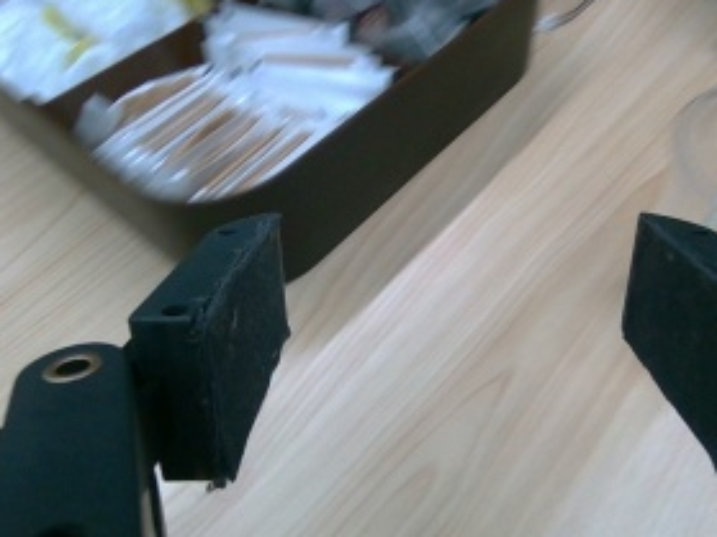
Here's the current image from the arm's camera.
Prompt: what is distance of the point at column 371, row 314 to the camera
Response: 9.6 in

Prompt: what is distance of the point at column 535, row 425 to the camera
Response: 8.1 in

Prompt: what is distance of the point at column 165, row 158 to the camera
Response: 9.3 in

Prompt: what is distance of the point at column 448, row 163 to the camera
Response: 11.4 in

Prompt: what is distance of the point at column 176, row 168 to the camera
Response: 9.1 in

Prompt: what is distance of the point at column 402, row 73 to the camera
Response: 9.9 in

